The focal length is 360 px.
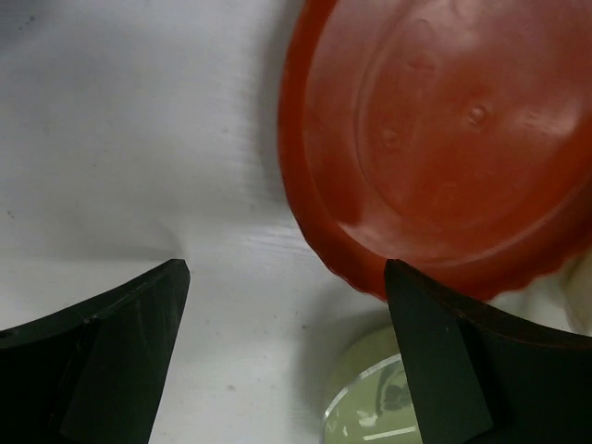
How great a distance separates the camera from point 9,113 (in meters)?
0.12

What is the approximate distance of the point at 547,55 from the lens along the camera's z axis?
0.14m

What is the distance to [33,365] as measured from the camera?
2.50 inches

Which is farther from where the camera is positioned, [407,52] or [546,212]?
[546,212]

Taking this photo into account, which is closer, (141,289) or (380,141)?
(141,289)

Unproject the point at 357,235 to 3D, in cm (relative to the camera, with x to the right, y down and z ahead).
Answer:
(2.6, 0.4, 16.3)

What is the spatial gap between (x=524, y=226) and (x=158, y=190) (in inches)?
6.69

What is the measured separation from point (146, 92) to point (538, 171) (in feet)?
0.55

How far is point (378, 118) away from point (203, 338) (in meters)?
0.13

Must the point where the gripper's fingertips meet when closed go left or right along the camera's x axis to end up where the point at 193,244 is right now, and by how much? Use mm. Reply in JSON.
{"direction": "left", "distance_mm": 38}

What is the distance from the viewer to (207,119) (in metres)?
0.13

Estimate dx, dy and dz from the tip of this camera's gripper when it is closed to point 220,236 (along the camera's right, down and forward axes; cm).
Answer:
(-2.7, -1.2, 0.3)

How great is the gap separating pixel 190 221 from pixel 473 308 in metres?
0.11

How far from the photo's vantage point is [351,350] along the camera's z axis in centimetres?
18.9

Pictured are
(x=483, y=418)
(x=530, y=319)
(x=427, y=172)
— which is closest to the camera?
(x=483, y=418)

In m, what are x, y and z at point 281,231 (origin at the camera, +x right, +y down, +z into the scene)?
(-0.007, 0.002, 0.157)

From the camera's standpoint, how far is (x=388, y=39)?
4.97 inches

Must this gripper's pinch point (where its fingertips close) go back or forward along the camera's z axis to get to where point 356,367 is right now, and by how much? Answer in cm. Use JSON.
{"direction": "forward", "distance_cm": 2.0}

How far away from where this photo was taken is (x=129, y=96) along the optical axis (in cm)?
12.1

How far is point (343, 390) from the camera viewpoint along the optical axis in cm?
16.4

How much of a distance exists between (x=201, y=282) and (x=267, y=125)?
76 millimetres

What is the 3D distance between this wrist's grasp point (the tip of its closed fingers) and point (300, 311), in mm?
41

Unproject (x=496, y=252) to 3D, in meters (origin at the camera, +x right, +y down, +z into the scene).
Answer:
(0.100, 0.013, 0.181)

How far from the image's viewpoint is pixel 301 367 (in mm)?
200

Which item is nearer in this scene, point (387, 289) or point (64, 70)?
point (64, 70)

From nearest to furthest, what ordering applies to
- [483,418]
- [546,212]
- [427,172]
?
1. [483,418]
2. [427,172]
3. [546,212]

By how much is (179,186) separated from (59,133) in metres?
0.04
